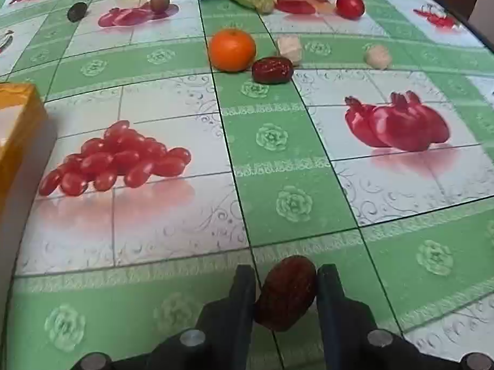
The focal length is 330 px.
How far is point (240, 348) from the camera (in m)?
0.076
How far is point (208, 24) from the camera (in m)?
0.279
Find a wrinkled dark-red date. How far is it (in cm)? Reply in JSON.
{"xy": [269, 70], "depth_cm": 22.0}
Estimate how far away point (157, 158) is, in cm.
18.1
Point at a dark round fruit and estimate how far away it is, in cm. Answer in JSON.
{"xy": [78, 9], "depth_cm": 27.1}
